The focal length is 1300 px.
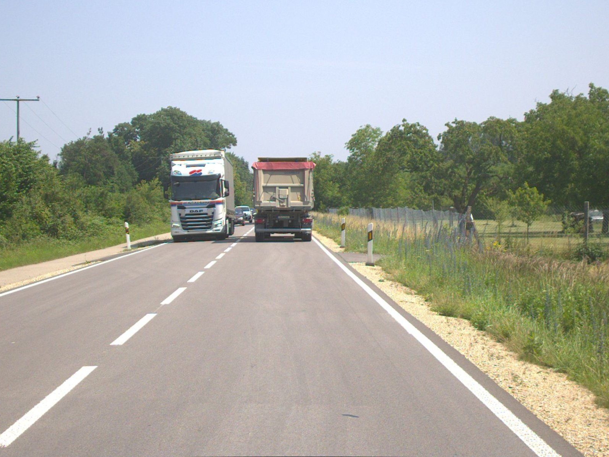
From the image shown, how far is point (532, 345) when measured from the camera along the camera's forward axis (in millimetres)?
14303

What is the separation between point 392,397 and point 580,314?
588 centimetres

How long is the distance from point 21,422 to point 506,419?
3434 millimetres

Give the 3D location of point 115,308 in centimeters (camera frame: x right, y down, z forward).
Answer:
(-281, 119, 1943)

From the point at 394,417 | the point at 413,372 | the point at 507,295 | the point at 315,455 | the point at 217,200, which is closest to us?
the point at 315,455

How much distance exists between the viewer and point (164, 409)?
390 inches

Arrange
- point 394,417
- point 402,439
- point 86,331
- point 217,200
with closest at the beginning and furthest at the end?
1. point 402,439
2. point 394,417
3. point 86,331
4. point 217,200

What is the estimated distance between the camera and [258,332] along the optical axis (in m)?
15.7

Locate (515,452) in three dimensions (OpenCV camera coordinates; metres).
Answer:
(1.32, 1.40, 8.21)

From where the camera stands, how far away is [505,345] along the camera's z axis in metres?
15.5

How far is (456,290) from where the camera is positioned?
21657mm

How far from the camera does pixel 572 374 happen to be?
12964mm

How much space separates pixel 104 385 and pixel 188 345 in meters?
3.27

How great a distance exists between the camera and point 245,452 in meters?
8.13

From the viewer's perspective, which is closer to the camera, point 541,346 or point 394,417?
point 394,417

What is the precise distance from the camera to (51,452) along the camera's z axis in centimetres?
809

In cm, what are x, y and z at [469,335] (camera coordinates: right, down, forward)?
(204, 131, 1617)

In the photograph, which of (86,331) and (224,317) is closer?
(86,331)

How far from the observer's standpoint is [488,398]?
1048cm

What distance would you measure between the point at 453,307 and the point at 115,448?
11.6m

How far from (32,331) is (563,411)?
8093 mm

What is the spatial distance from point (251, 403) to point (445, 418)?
155 cm

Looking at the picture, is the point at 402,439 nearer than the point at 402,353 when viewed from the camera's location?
Yes
